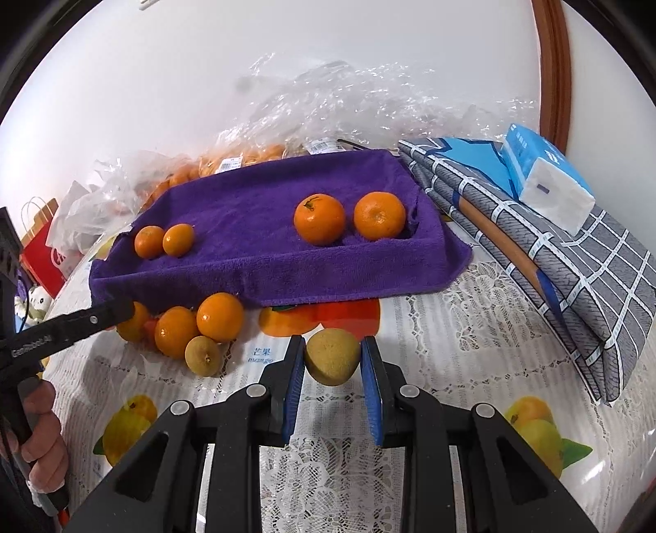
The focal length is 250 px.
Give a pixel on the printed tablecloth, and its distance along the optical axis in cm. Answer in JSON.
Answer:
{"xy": [451, 328], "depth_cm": 14.5}

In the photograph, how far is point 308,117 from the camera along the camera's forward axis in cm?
35.9

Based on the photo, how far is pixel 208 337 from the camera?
144mm

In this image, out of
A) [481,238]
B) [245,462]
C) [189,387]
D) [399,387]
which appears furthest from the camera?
[481,238]

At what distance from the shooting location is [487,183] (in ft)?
0.65

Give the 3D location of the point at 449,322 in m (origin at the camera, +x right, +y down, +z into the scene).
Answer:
(0.076, 0.028, 0.149)

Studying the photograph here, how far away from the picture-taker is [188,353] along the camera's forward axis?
0.433 feet

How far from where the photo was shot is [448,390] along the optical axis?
119 millimetres

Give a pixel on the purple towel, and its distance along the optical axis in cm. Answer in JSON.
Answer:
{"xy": [263, 213], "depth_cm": 26.6}

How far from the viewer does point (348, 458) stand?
10.1 cm

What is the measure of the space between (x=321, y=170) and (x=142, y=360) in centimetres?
29.1

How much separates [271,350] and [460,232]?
19.1 centimetres

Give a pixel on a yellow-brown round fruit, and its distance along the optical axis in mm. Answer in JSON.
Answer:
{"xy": [331, 356], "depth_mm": 103}

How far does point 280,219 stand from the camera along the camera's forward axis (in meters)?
0.25

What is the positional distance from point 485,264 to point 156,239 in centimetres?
32.6

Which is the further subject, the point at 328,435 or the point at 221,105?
the point at 221,105

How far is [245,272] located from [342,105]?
349 mm

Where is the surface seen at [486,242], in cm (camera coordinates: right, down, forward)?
(12.9, -3.1, 18.3)

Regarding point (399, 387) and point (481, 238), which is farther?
point (481, 238)

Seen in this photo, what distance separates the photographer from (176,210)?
307 mm
